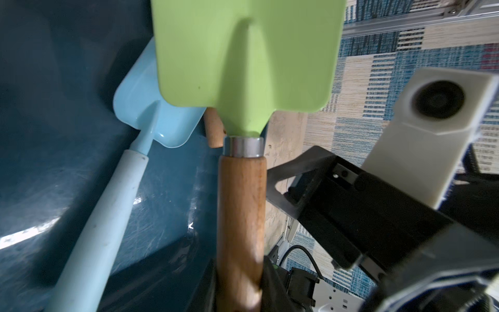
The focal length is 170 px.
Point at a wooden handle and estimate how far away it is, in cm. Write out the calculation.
Pixel: (241, 172)
Edges: (217, 233), (264, 235)
Apparent span = sqrt((264 - 217)^2 + (235 - 233)^2) = 47 px
True span: about 2.1 cm
Depth = focal length * true span / apparent span = 170 * 2.1 / 47 = 7.6 cm
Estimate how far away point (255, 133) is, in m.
0.076
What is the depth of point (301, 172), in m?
0.136
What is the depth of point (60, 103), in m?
0.102
